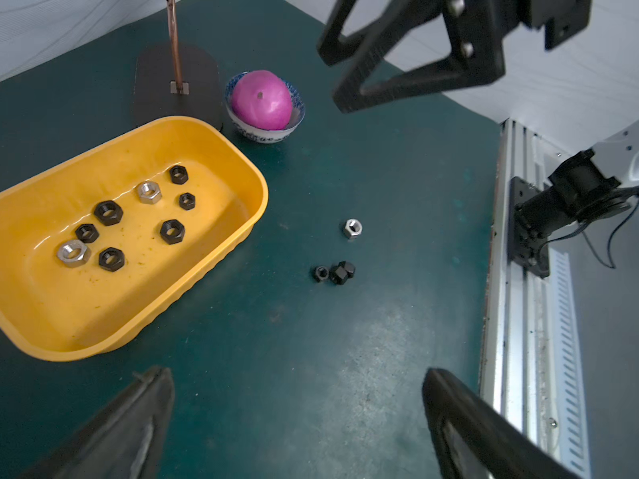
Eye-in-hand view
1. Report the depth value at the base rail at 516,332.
I'd estimate 15.9in.
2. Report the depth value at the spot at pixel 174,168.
I'd estimate 12.9in.
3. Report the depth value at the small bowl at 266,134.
I'd estimate 13.9in.
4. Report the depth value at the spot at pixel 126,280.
I'd estimate 10.5in.
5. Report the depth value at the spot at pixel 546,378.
I'd estimate 15.1in.
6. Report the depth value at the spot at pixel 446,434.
I'd estimate 3.5in.
